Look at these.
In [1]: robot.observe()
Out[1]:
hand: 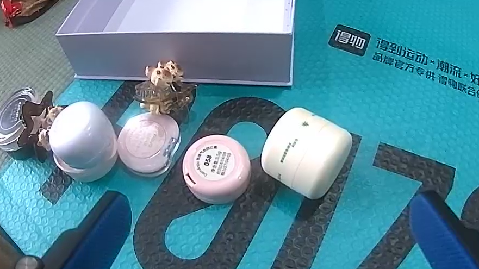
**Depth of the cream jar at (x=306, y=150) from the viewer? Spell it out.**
Twenty centimetres

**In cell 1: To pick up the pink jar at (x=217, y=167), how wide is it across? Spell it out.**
Five centimetres

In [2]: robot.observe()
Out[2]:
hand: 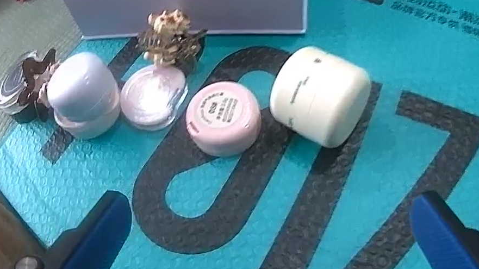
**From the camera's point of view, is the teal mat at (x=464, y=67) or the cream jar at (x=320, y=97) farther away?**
The teal mat

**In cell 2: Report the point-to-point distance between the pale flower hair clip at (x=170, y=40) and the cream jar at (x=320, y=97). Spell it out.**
Twelve centimetres

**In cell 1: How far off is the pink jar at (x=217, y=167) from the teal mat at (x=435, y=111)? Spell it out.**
Twenty centimetres

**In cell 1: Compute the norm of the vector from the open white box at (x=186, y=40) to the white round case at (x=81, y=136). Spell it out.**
Eleven centimetres

